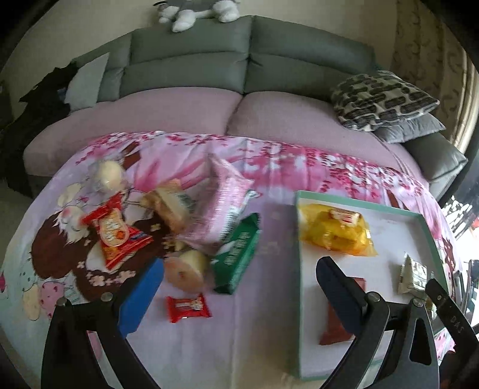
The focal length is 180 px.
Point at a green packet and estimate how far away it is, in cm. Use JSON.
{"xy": [236, 254], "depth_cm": 16.8}
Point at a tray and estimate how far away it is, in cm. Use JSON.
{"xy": [362, 206], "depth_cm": 24.5}
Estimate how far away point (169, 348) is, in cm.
13.1
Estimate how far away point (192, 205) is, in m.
0.21
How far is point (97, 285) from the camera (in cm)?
16.0
